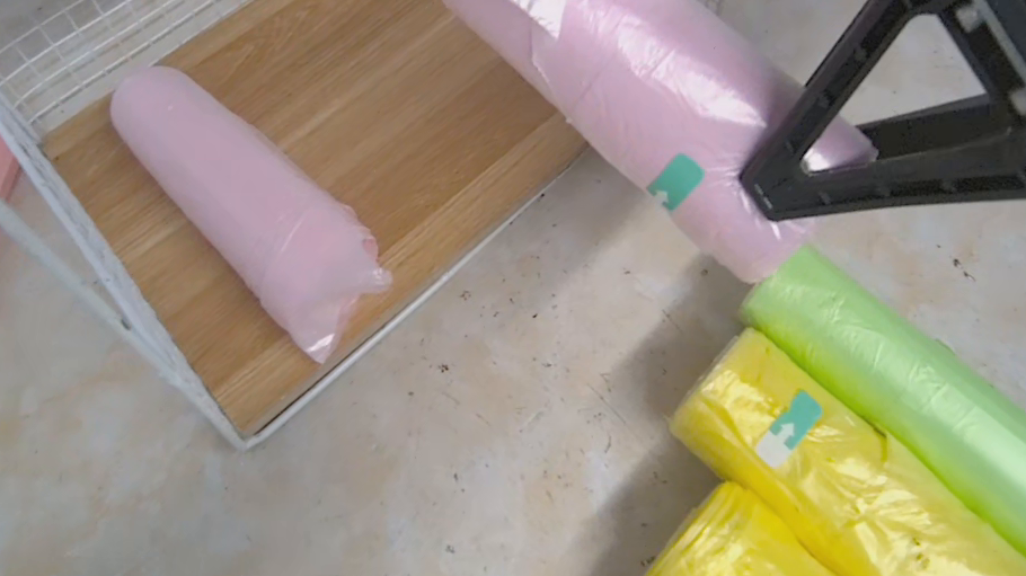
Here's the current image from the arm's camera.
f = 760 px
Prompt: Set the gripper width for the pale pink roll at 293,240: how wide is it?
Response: about 4.5 centimetres

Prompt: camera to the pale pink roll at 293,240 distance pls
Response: about 29.5 centimetres

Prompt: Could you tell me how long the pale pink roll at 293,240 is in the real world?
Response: about 13.9 centimetres

